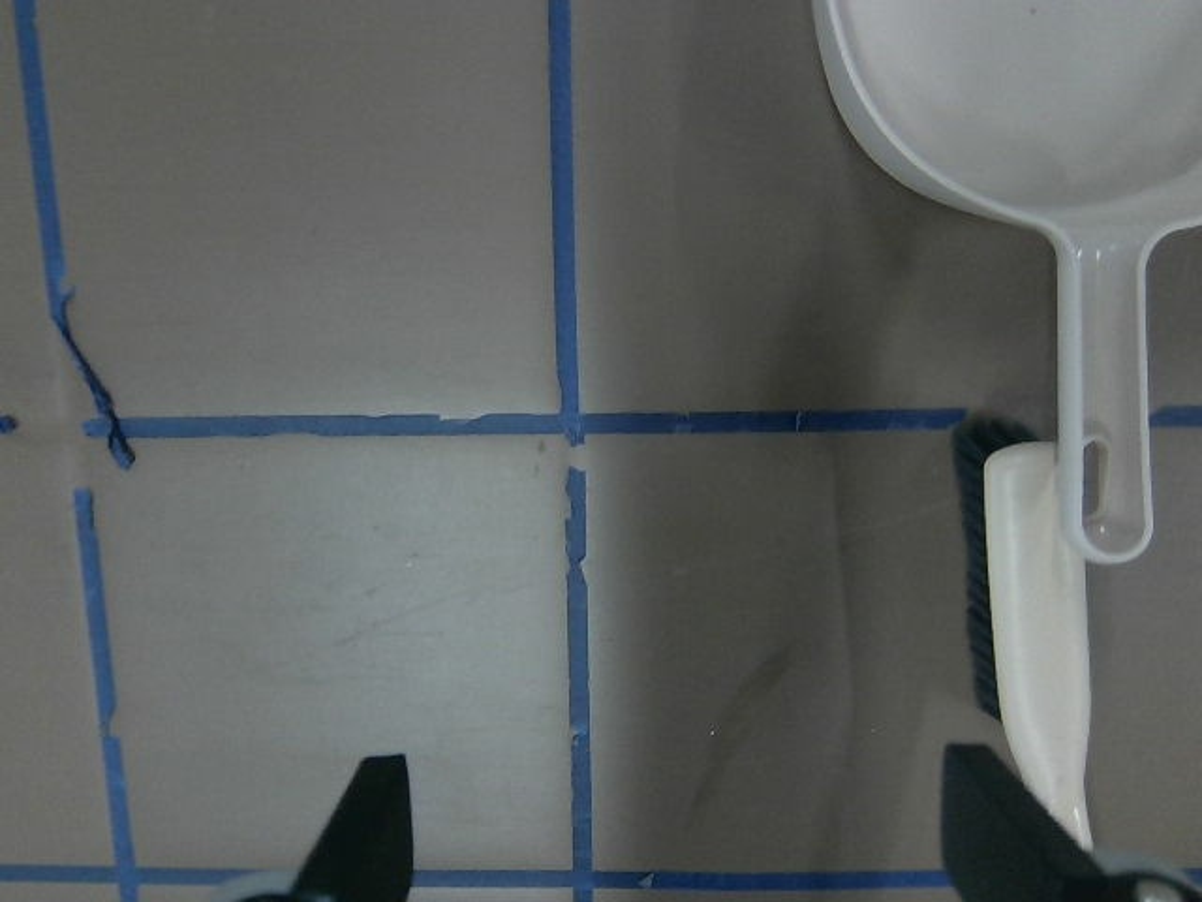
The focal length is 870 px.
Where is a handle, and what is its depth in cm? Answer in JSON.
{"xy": [1103, 480], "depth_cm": 32.9}
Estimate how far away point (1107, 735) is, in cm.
43.2
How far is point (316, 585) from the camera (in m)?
0.428
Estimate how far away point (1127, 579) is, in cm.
41.9
